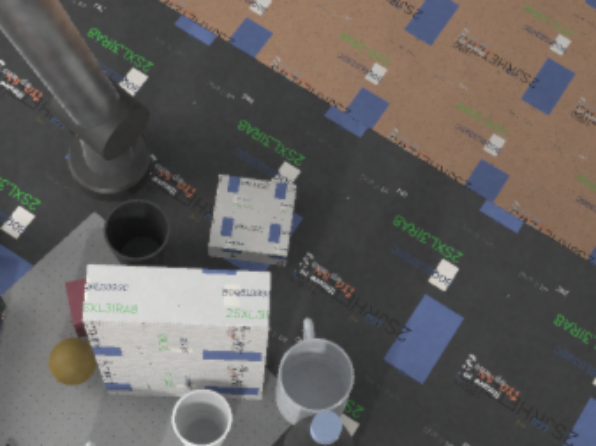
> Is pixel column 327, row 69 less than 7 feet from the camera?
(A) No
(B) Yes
(A)
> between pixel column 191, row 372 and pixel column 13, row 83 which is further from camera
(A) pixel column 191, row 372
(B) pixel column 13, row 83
(B)
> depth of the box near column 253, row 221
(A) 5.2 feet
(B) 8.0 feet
(A)
